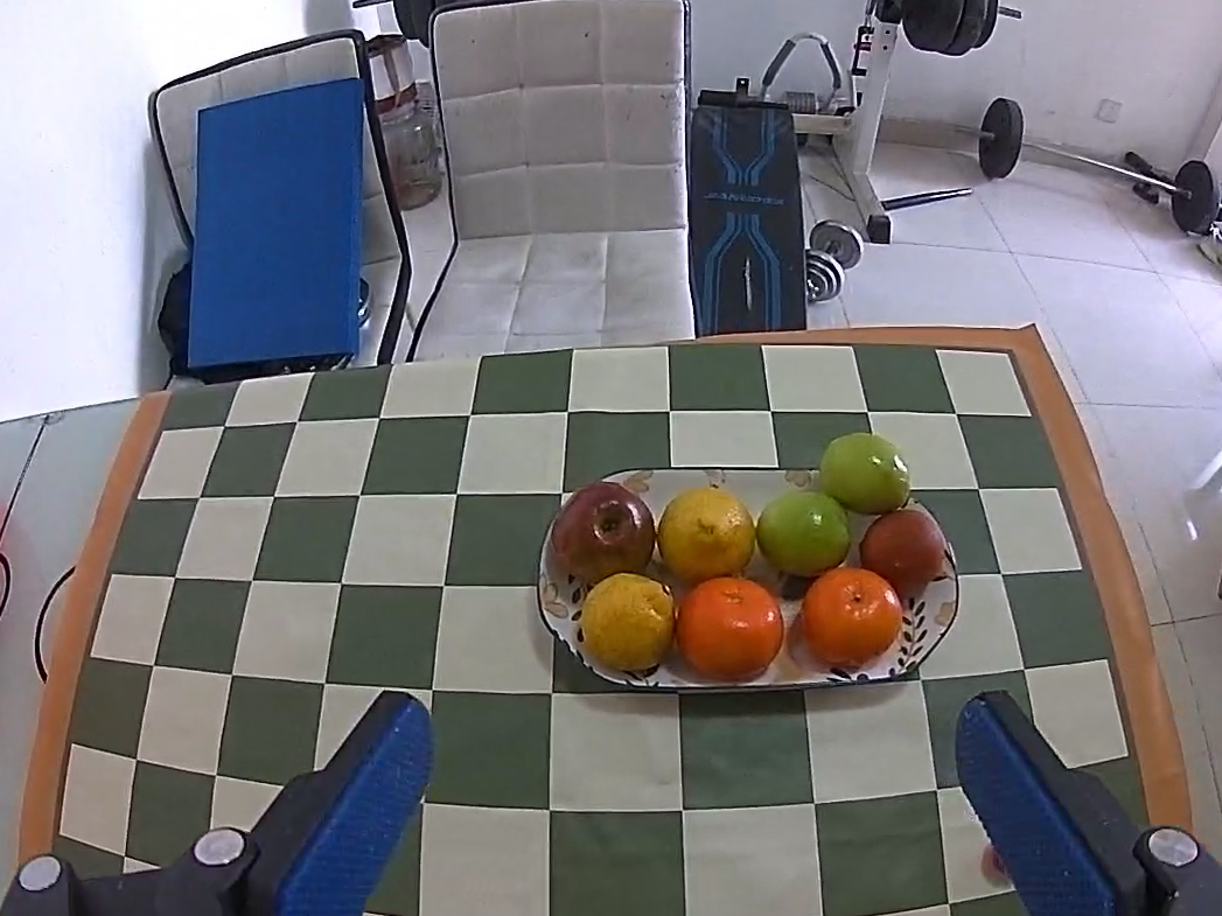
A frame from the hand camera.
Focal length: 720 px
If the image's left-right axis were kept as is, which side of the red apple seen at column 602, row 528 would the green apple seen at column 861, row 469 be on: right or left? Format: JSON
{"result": "right"}

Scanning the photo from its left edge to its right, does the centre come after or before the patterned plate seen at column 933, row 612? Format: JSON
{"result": "before"}

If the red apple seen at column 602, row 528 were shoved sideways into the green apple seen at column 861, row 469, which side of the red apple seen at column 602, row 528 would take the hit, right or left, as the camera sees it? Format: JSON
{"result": "right"}

